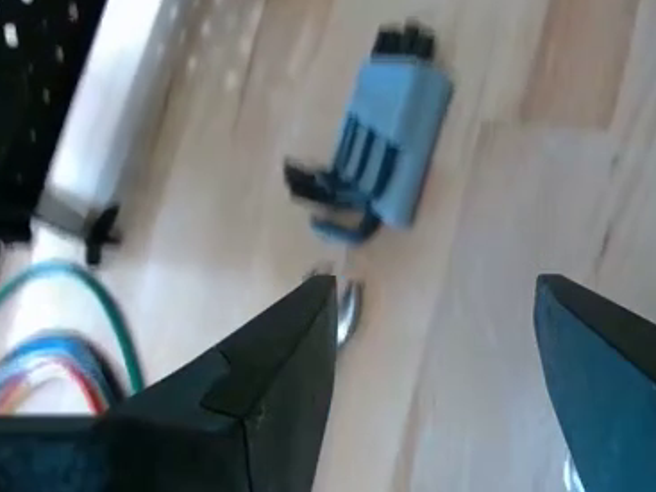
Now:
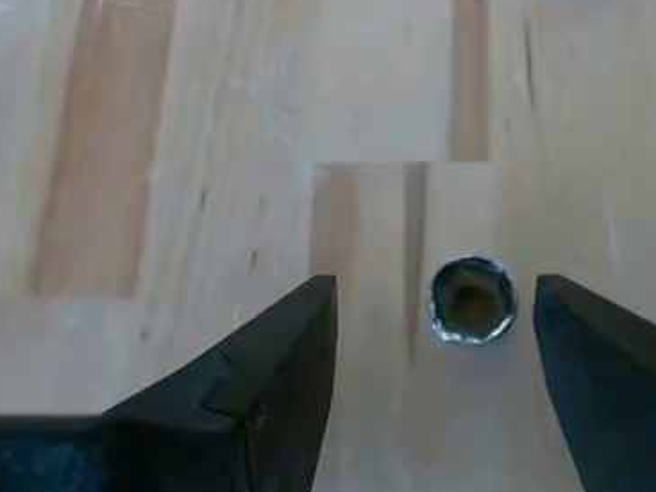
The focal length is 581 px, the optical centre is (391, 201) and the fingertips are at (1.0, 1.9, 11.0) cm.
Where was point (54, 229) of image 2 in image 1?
[542, 73]
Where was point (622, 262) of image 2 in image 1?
out of view
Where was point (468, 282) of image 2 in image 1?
out of view
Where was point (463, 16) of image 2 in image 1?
out of view
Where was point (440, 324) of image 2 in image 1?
out of view
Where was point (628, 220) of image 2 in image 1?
out of view
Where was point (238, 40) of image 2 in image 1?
out of view
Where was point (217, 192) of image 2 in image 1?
out of view
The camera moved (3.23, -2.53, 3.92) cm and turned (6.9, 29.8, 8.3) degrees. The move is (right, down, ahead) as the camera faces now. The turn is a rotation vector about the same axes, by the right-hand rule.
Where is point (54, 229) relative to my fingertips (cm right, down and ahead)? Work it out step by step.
Match in image 1: (542, 73)
Lens distortion: small
Corrected for the turn = (542, 73) rotated by (-6.9, -29.8, -8.3) degrees = (218, 147)
Shift in x = 218 - 54 = 164 px
Pixels from centre = 218 - 391 = -173 px
Depth = (focal length * move right - pixels from centre * move ahead) / shift = (581 * 3.23 - (-173) * 3.92) / 164 = (1876.63 - (-678.16)) / 164 = 2554.79 / 164 = 15.6 cm
Right of the camera = (x - centre x) * depth / focal length = (54 - 391) * 15.6 / 581 = -9.0 cm
Down from the camera = (y - centre y) * depth / focal length = (229 - 201) * 15.6 / 581 = 0.8 cm
From the fingertips = (right, down, depth) - fingertips = (-9.0, 0.8, 15.6) - (1.0, 1.9, 11.0) = (-10.0, -1.1, 4.6) cm
Between the fingers? no
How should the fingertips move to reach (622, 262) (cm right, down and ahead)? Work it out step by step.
Match in image 1: out of view, so can't triangulate
Depth ~ 12.8 cm
Right of the camera = (x - centre x) * depth / focal length = (622 - 391) * 12.8 / 581 = 5.1 cm
Down from the camera = (y - centre y) * depth / focal length = (262 - 201) * 12.8 / 581 = 1.3 cm
From the fingertips = (right, down, depth) - fingertips = (5.1, 1.3, 12.8) - (1.0, 1.9, 11.0) = (4.1, -0.6, 1.8) cm
Between the fingers? no
